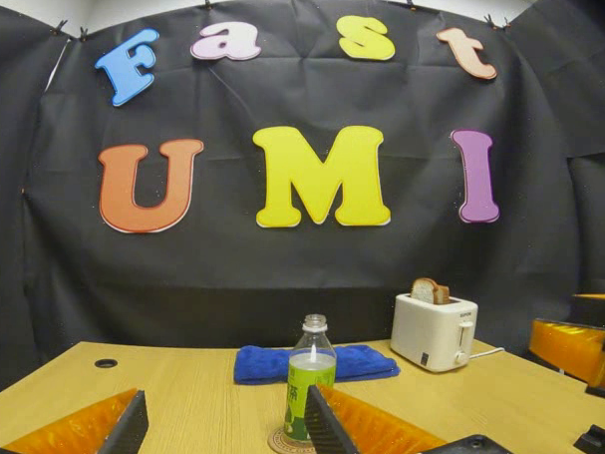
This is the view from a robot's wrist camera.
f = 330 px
Query: Compute the depth of the folded blue cloth at pixel <360, 363> in camera coordinates. (in centimetres)
Result: 58.1 cm
Query: What's the camera depth reading for pixel <41, 230>? (in centimetres)
Result: 66.9 cm
Query: What's the distance from my viewpoint to pixel <234, 429>? (in centimetres)
Result: 34.9 cm
